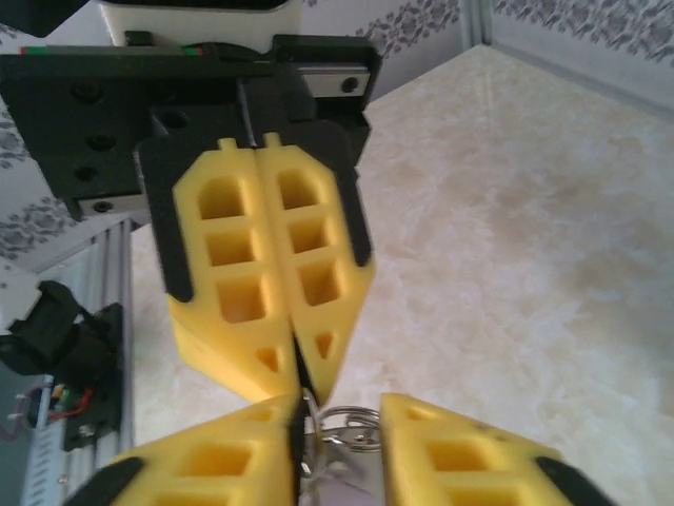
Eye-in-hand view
So is pixel 642,252 further from the camera than 60cm, would you say?
(A) No
(B) Yes
Answer: (A)
So is pixel 242,255 further from the camera than 7cm, would you say?
(A) No
(B) Yes
Answer: (B)
So is pixel 243,257 further from the camera than 5cm, would you say?
(A) Yes
(B) No
Answer: (A)
So is pixel 288,35 further from the camera than 9cm, would you say?
(A) No
(B) Yes
Answer: (B)
So is pixel 421,460 further from the camera than 3cm, would you say?
(A) Yes
(B) No
Answer: (A)
